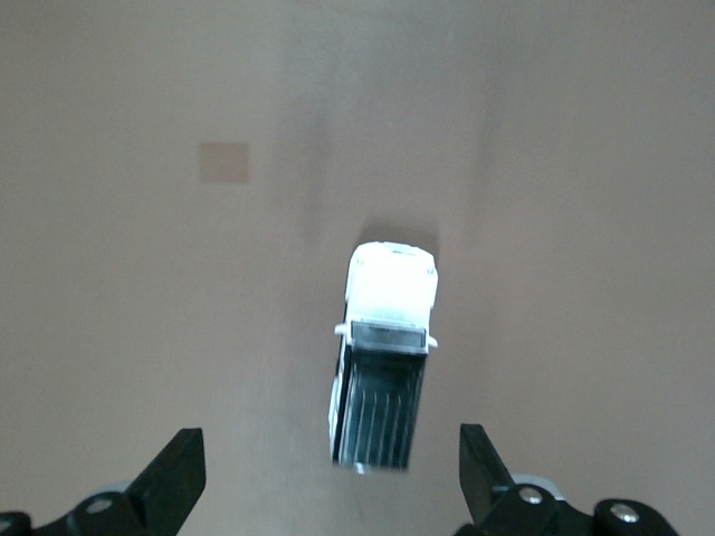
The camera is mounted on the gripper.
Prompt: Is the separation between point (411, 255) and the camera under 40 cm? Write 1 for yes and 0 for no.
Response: 1

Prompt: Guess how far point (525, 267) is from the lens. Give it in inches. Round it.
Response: ~11 in

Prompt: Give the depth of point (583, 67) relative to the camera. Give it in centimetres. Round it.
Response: ~25 cm

